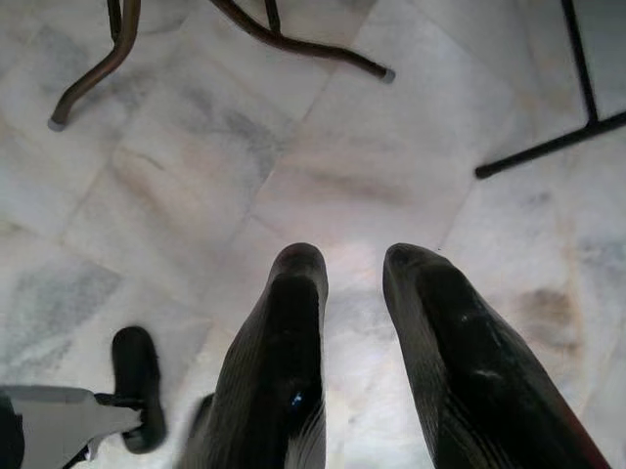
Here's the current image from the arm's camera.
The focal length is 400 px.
Query: How much distance separates the camera from the spot at (247,118)? No need to be exact.
Result: about 0.72 m
Query: Depth to the spot at (599,333), please. No need to be exact.
Result: about 0.67 m
Query: From the spot at (240,191), how far is the spot at (247,118)? No need to be exact.
Result: about 0.14 m
Query: Which is closer to the camera if you compare the spot at (97,441) and the spot at (610,340)?
Result: the spot at (97,441)
Query: How far off is the spot at (199,229) from whoever took this picture? No need to be exact.
Result: about 0.68 m
Query: In this picture, how far from the camera is the spot at (26,217)? No need to be exact.
Result: about 0.69 m
Query: For this image, determine the depth of the spot at (240,191). No need to be exact.
Result: about 0.69 m
